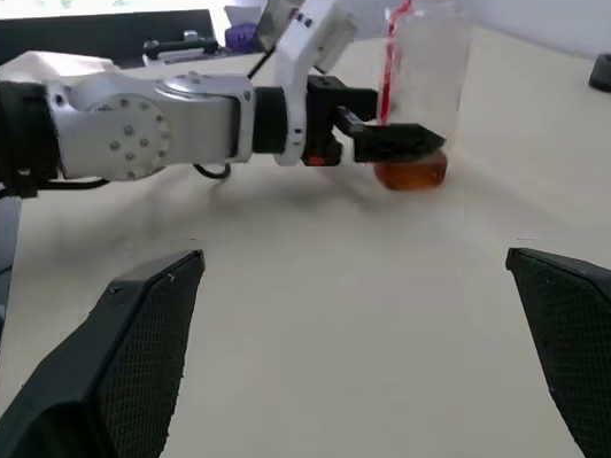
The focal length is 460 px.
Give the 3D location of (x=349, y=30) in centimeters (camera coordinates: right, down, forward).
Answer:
(3.0, -13.5, 30.0)

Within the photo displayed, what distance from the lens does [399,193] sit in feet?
1.139

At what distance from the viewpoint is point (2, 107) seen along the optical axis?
0.251 m

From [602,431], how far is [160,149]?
271 millimetres

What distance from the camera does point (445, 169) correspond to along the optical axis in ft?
1.168

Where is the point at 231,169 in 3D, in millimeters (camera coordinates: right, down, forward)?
(-63, -51, 382)

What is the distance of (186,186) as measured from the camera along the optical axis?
1.179 ft

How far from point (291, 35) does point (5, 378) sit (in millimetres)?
257

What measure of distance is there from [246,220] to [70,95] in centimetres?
13.3

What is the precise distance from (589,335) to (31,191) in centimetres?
29.6

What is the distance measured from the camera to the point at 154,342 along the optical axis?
0.075 m

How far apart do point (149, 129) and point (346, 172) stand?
16.3 centimetres

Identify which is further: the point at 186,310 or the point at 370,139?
the point at 370,139

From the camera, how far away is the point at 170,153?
295mm

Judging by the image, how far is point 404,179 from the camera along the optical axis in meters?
0.347

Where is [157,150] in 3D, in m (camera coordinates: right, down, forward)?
(-0.094, -0.050, 0.287)

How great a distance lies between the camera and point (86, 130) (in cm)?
26.4

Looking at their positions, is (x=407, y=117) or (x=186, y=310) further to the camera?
(x=407, y=117)

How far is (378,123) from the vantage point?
1.144 ft

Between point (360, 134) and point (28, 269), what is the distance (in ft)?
0.751

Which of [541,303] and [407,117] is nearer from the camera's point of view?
[541,303]
